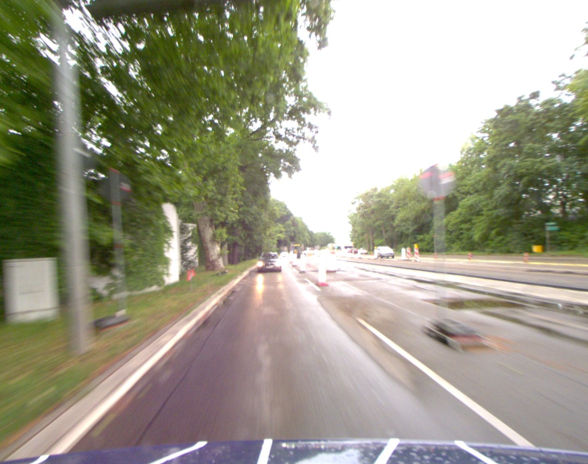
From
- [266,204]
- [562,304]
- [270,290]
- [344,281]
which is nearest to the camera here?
[562,304]

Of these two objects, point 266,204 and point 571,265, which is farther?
point 266,204

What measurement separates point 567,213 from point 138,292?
39955 mm

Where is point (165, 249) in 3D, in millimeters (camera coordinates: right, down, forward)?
(-6636, 914, 18518)

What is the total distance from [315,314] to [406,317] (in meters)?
2.15

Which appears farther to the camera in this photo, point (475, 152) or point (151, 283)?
point (475, 152)

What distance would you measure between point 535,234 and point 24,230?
46.4 meters

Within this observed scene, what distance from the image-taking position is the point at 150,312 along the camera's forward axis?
29.7ft

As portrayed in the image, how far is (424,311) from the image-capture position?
9.35 meters

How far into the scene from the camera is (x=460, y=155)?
56.4 meters

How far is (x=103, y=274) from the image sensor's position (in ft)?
41.1

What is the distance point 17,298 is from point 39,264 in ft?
3.02

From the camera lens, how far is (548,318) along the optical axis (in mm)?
8291

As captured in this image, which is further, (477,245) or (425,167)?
(425,167)

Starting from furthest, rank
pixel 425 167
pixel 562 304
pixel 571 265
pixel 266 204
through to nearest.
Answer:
pixel 425 167 > pixel 266 204 > pixel 571 265 > pixel 562 304

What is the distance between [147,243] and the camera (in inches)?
554

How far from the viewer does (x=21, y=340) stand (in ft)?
19.0

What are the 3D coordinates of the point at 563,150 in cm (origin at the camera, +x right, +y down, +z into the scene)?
(2321, -702, 3478)

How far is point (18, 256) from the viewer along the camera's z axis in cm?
759

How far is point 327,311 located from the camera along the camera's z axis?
384 inches

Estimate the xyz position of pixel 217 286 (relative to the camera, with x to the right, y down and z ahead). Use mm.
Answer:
(-3241, 2288, 15098)

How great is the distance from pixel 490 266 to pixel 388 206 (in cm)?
5956

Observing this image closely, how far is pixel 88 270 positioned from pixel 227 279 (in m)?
8.77
